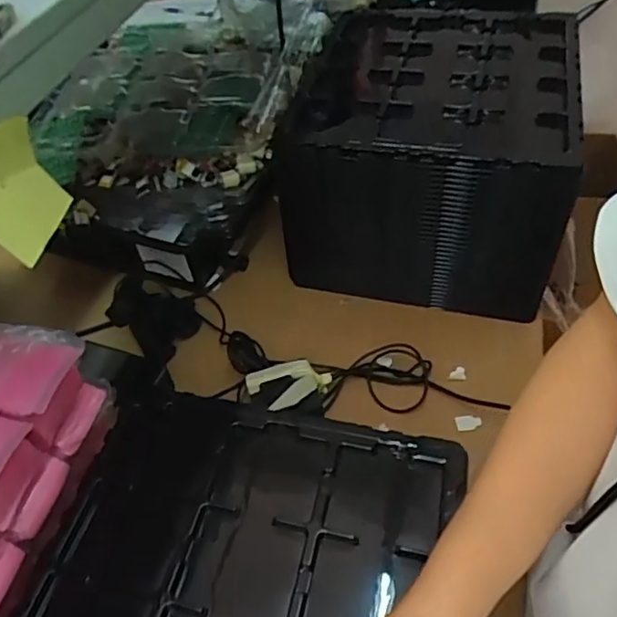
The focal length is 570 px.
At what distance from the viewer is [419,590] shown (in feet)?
1.180

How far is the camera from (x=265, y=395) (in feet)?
2.129

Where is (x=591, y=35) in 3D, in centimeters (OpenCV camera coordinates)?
(57.8, -55.9, 117.5)

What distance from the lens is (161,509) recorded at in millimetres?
506

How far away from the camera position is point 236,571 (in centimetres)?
46.2

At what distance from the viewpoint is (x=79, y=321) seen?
0.856 m

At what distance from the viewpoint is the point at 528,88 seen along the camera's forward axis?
2.241ft

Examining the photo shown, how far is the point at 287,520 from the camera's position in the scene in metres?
0.486

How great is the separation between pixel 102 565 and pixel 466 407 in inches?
16.42

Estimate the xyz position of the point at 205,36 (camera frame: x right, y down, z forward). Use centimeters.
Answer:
(-17.1, -45.1, 92.9)

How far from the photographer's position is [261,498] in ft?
1.639

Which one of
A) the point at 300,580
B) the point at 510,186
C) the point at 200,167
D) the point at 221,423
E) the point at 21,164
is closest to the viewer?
the point at 21,164

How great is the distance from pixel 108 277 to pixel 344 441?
503 mm

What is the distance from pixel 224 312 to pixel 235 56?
1.288 feet

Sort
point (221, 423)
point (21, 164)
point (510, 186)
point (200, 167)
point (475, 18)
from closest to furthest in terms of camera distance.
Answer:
1. point (21, 164)
2. point (221, 423)
3. point (510, 186)
4. point (200, 167)
5. point (475, 18)

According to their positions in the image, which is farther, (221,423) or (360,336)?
(360,336)

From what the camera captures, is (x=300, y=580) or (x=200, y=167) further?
(x=200, y=167)

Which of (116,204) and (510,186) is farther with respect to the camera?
(116,204)

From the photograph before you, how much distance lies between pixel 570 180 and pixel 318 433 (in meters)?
0.363

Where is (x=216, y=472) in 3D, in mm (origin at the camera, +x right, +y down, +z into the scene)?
(-84, 150, 520)

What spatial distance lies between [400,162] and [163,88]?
0.392 meters

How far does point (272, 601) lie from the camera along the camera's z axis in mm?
447

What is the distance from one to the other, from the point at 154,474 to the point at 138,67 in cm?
63.7
